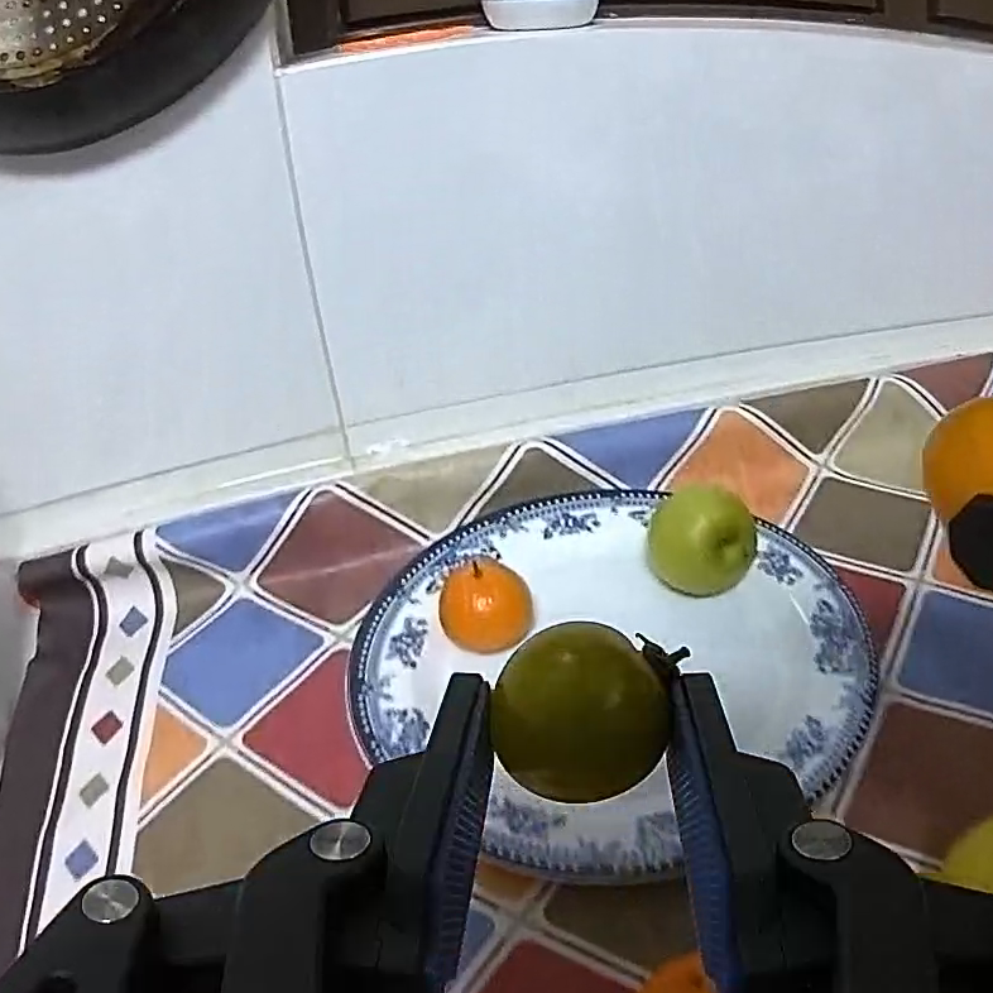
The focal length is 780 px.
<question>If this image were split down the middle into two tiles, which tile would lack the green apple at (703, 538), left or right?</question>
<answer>left</answer>
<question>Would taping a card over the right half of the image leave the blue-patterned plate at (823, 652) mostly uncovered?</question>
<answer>no</answer>
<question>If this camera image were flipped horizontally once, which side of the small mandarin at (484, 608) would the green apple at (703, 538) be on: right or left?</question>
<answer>left</answer>
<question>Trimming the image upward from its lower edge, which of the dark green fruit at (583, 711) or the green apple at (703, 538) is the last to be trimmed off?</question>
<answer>the green apple</answer>
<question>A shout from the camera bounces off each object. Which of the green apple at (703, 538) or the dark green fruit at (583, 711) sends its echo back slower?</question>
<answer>the green apple</answer>
